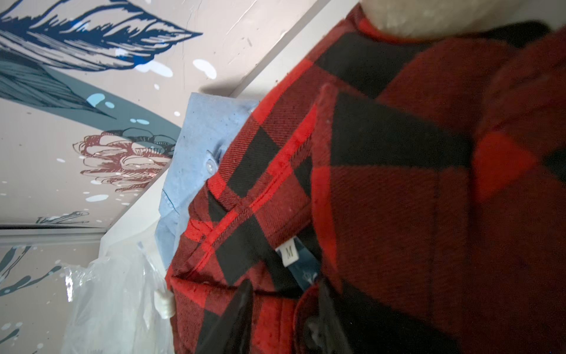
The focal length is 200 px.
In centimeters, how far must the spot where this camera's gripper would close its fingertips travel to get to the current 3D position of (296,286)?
1.1

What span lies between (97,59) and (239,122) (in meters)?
0.192

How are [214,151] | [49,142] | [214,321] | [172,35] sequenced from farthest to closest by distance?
[49,142], [172,35], [214,151], [214,321]

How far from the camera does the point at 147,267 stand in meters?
0.295

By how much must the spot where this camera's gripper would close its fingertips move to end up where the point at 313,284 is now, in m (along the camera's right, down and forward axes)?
(0.013, -0.003, -0.003)

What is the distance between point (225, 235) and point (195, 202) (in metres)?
0.038

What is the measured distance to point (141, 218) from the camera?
1.164 ft

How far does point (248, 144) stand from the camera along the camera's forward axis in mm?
121

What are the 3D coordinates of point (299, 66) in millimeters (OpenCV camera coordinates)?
(9, -57, 112)

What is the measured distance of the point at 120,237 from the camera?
0.437m

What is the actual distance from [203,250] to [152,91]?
234mm

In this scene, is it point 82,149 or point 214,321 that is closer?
point 214,321

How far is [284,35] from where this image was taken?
8.43 inches

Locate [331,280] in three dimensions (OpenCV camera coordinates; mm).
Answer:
(19, 39, 79)

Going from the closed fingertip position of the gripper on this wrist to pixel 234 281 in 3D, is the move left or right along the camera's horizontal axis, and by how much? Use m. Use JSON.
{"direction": "left", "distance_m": 0.031}

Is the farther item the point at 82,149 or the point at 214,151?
the point at 82,149

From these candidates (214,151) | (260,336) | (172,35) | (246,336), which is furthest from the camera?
(172,35)

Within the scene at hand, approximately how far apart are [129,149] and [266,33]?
1.013ft

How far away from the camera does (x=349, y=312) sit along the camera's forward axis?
0.072m

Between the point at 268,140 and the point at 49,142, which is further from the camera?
the point at 49,142

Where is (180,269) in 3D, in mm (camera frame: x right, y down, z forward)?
(-86, 73, 165)

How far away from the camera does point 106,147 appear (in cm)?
34.5

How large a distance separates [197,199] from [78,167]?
1.305 ft

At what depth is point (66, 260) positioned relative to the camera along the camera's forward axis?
0.596 metres

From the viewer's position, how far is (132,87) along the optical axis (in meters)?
0.260

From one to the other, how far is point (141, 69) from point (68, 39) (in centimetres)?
6.2

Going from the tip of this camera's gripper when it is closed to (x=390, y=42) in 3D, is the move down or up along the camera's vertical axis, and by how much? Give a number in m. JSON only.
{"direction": "up", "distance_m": 0.106}
